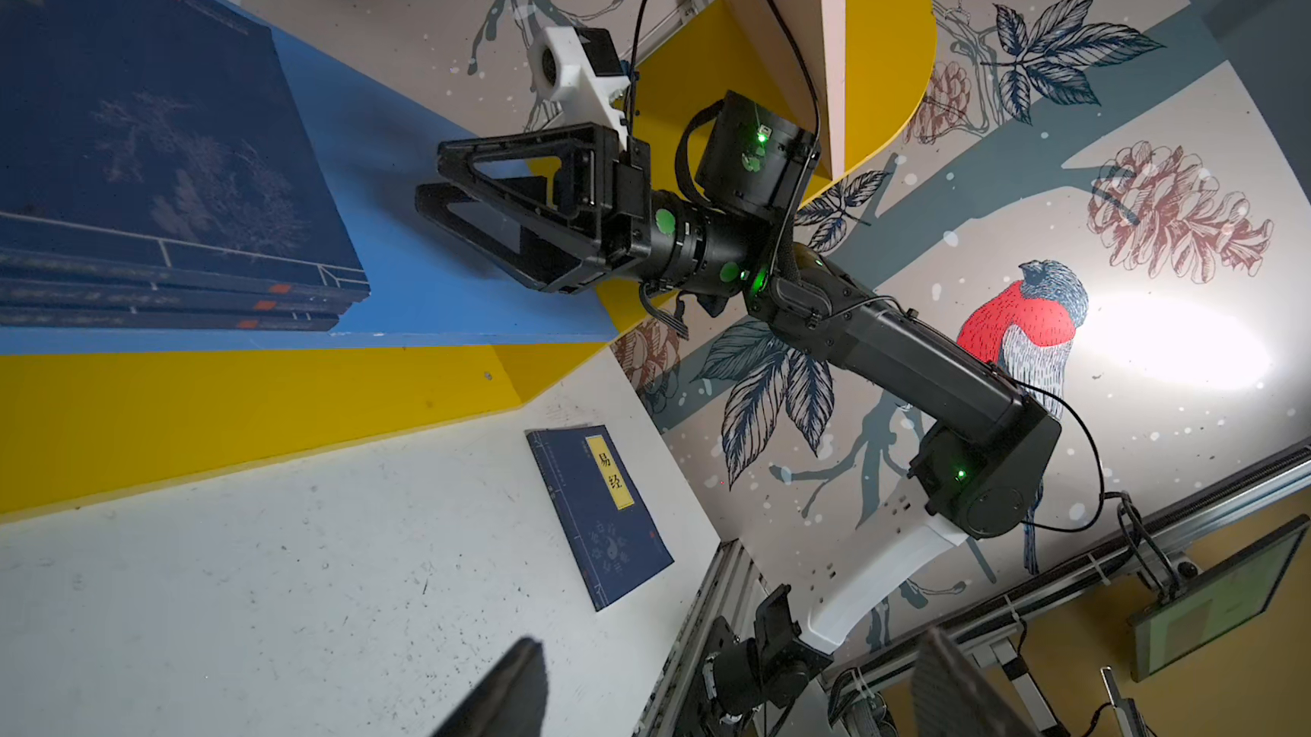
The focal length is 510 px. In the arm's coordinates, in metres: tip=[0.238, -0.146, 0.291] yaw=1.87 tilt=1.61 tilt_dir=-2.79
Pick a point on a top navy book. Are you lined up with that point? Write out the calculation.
Top navy book: pixel (160, 168)
Spot straight below the gripper: below the picture
Gap right in the picture ≈ -0.168 m
Gap up in the picture ≈ 0.115 m
Picture right, in the arm's axes = (cos(yaw), sin(yaw)) = (cos(1.87), sin(1.87)) = (-0.295, 0.956)
Picture up, in the arm's axes = (-sin(yaw), cos(yaw)) = (-0.956, -0.295)
Move = gap right * picture right + gap up * picture up = -0.168 * (-0.295, 0.956) + 0.115 * (-0.956, -0.295) = (-0.060, -0.195) m
Goal = tip + move = (0.238, -0.146) + (-0.060, -0.195) = (0.178, -0.341) m
Distance to move = sqrt((-0.060)^2 + (-0.195)^2) = 0.204 m
Lined up (within 0.02 m)? 0.204 >= 0.02, so no
